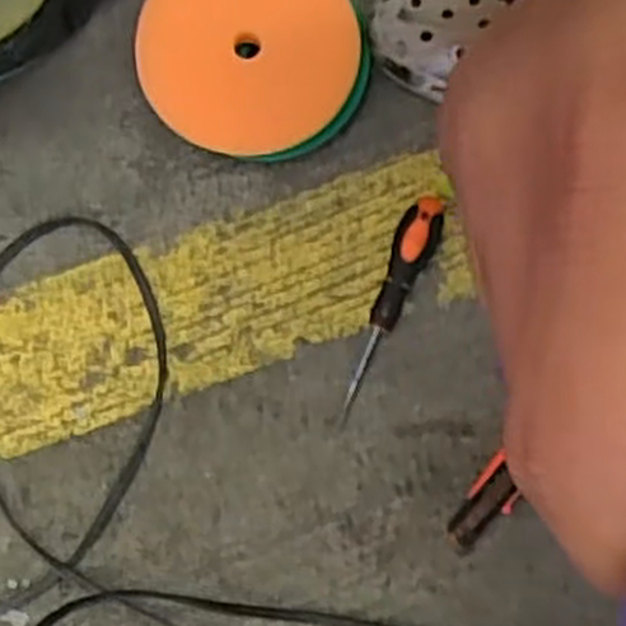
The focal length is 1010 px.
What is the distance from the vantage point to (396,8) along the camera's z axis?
66.0cm

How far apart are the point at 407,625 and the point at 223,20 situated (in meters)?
0.408

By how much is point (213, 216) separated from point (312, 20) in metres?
0.143

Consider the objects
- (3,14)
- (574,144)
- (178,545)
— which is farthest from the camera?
(178,545)

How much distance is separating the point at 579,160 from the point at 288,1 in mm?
570

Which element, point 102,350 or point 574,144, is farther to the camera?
point 102,350

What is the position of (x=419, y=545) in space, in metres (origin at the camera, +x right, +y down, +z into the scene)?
(0.069, 0.151, 0.658)

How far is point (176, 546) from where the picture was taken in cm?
65.1

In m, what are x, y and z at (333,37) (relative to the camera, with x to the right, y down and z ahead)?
(0.013, -0.179, 0.662)

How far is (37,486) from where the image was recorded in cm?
65.0

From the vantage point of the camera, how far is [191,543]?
2.138 ft

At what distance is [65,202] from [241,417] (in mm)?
186

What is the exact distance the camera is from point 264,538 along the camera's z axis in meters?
0.657

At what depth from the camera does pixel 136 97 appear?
0.685m

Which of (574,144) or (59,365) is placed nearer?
(574,144)

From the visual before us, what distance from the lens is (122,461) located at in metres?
0.656

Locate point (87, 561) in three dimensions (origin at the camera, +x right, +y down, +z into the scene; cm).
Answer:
(-14.6, 16.1, 64.5)

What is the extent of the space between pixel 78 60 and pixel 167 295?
0.171 meters

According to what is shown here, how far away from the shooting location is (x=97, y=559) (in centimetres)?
64.6

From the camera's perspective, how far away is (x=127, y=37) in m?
0.695

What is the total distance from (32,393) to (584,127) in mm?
584

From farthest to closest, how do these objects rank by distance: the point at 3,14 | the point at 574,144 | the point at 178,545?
the point at 178,545 → the point at 3,14 → the point at 574,144

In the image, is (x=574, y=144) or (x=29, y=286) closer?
(x=574, y=144)
